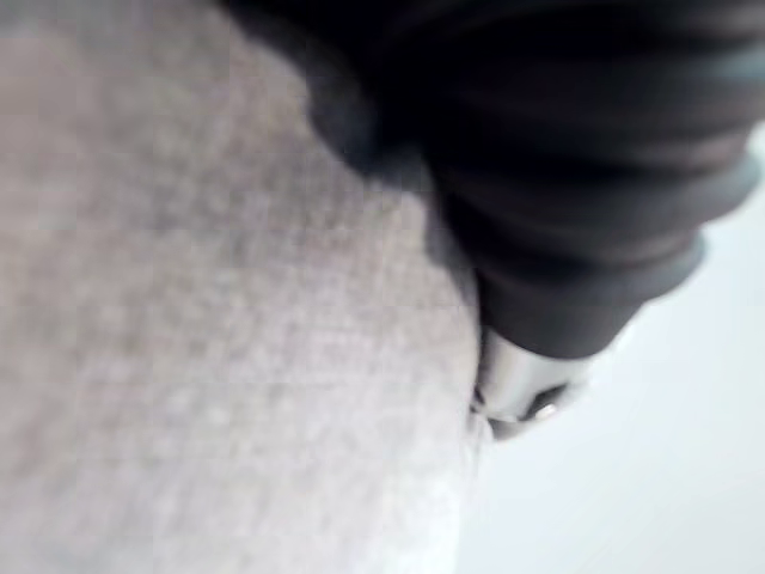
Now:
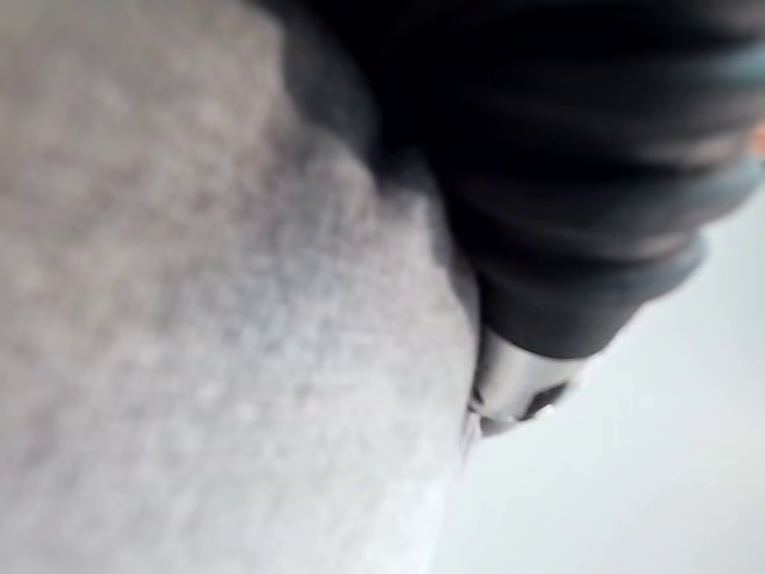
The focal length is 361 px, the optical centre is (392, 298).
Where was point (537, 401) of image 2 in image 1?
on the gripper
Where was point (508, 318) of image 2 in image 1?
on the gripper
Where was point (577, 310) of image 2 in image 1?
on the gripper
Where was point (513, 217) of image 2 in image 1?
on the gripper
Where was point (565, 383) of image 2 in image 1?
on the gripper
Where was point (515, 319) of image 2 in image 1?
on the gripper
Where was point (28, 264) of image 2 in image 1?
out of view
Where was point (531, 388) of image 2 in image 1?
on the gripper
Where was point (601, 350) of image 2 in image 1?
on the gripper
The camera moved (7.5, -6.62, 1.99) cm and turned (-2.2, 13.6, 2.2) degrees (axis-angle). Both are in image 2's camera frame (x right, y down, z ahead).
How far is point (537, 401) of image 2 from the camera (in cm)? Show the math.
Same point in image 1: it moves with the camera, so can't triangulate
Depth ≈ 8.2 cm
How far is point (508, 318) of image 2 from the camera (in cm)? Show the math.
Same point in image 1: it moves with the camera, so can't triangulate
Depth ≈ 6.9 cm
